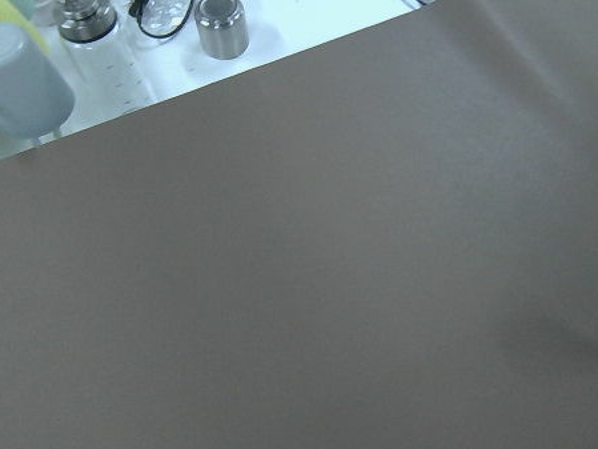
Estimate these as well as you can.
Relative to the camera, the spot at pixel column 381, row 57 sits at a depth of 59.9 cm.
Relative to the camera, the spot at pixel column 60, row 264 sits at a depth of 51.6 cm.
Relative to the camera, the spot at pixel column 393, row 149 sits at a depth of 54.8 cm.
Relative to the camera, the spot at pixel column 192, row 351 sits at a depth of 47.3 cm.
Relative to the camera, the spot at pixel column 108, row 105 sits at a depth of 62.6 cm.
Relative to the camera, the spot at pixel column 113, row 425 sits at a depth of 45.1 cm.
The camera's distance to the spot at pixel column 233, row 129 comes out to 56.9 cm.
